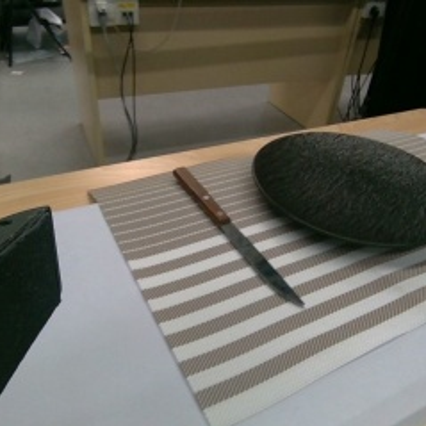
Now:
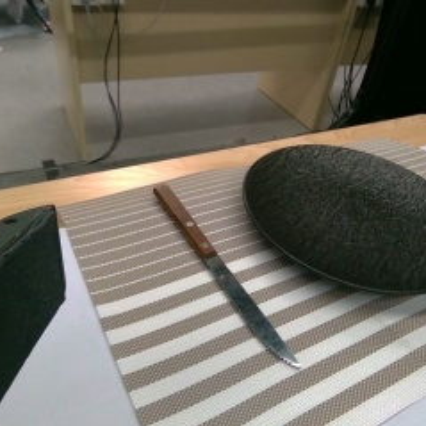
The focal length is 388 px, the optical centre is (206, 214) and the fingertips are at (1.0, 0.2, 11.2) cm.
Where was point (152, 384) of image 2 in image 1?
[178, 318]
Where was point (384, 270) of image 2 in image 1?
[380, 230]
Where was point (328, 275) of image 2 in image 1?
[332, 233]
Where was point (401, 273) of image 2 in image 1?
[396, 232]
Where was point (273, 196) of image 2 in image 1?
[280, 175]
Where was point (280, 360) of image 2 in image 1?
[288, 301]
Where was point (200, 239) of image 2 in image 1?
[216, 209]
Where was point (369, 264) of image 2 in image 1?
[367, 227]
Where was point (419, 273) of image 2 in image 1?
[412, 232]
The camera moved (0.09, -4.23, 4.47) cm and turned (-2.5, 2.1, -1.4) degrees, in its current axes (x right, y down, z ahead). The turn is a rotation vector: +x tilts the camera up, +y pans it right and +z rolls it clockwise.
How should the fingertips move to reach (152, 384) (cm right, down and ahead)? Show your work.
In image 1: (178, 318)
Lens distortion: small
Corrected for the turn = (178, 318) rotated by (2.5, -2.1, 1.4) degrees = (162, 299)
Disparity in y = 299 - 384 = -85 px
Pixels from centre = 299 - 214 = 85 px
Depth = (focal length * move down - pixels from centre * move ahead) / disparity = (388 * (-4.23) - 85 * 4.47) / (-85) = (-1641.24 - 379.95) / (-85) = -2021.19 / (-85) = 23.8 cm
Right of the camera = (x - centre x) * depth / focal length = (152 - 206) * 23.8 / 388 = -3.3 cm
Down from the camera = (y - centre y) * depth / focal length = (384 - 214) * 23.8 / 388 = 10.4 cm
Offset = (right, down, depth) - fingertips = (-3.3, 10.4, 23.8) - (1.0, 0.2, 11.2) = (-4.3, 10.2, 12.6) cm
Between the fingers? no
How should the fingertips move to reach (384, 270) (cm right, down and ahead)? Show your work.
In image 1: (380, 230)
Lens distortion: small
Corrected for the turn = (380, 230) rotated by (2.5, -2.1, 1.4) degrees = (363, 217)
Disparity in y = 217 - 270 = -53 px
Pixels from centre = 217 - 214 = 3 px
Depth = (focal length * move down - pixels from centre * move ahead) / disparity = (388 * (-4.23) - 3 * 4.47) / (-53) = (-1641.24 - 13.41) / (-53) = -1654.65 / (-53) = 31.2 cm
Right of the camera = (x - centre x) * depth / focal length = (384 - 206) * 31.2 / 388 = 14.3 cm
Down from the camera = (y - centre y) * depth / focal length = (270 - 214) * 31.2 / 388 = 4.5 cm
Offset = (right, down, depth) - fingertips = (14.3, 4.5, 31.2) - (1.0, 0.2, 11.2) = (13.3, 4.3, 20.0) cm
Between the fingers? no
